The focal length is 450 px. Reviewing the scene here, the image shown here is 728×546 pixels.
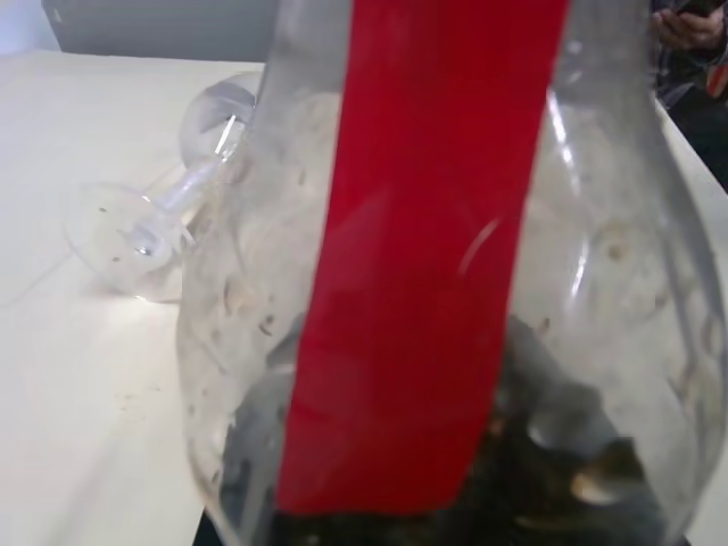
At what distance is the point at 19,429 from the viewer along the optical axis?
0.611 ft

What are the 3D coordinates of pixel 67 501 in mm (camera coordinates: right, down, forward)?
(-109, 83, 163)

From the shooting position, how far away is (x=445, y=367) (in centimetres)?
9.4

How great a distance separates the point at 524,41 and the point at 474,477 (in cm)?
11.3

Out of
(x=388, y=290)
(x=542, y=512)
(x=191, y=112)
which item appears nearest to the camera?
(x=542, y=512)

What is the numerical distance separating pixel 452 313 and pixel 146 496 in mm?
138

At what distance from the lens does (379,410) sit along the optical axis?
3.47 inches

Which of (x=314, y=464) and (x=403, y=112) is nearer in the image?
(x=314, y=464)

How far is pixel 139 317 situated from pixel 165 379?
4.8 centimetres

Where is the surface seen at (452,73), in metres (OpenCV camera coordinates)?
(0.024, -0.055, 0.121)

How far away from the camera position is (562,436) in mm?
84

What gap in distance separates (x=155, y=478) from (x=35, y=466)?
0.049m

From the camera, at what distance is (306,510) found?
72 millimetres

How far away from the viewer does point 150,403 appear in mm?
196

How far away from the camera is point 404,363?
0.311ft

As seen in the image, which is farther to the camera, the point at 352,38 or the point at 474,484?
the point at 352,38

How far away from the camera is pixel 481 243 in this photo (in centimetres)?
11.8

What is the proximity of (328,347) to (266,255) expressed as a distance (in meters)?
0.041

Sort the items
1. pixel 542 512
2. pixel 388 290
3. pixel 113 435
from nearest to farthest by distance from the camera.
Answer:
1. pixel 542 512
2. pixel 388 290
3. pixel 113 435

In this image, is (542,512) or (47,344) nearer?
(542,512)

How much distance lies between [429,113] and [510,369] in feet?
0.234

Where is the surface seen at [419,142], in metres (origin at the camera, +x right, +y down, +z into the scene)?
(0.015, -0.037, 0.123)

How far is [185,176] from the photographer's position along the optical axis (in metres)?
0.262
